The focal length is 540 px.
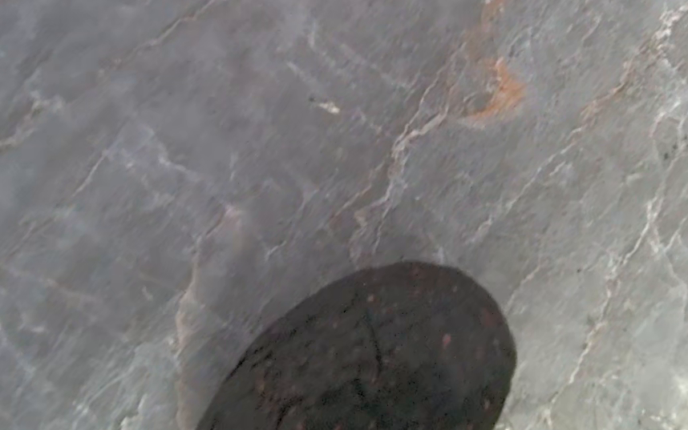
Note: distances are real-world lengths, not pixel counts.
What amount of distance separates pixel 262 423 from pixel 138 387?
0.194 ft

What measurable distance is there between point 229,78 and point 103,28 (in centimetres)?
3.6

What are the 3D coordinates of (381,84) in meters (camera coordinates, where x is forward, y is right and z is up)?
(0.152, 0.012, 0.035)

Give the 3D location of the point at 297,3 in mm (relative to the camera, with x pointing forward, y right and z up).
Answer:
(155, -11, 55)

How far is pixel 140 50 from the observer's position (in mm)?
160

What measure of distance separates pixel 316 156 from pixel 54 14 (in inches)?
3.10

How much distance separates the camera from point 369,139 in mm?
153

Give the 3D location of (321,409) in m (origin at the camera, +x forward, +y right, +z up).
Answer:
(0.113, -0.003, -0.037)

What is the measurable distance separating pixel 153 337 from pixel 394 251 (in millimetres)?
70

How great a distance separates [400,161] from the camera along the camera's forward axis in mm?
152

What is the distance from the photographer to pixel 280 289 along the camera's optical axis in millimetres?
156

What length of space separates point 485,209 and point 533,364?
0.145 feet

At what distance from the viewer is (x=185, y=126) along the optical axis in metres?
0.159

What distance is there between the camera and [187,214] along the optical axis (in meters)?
0.159

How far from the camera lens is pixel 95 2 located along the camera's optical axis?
161mm

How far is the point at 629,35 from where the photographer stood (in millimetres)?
144

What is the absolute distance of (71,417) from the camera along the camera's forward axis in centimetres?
16.3

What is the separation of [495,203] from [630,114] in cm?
4.6
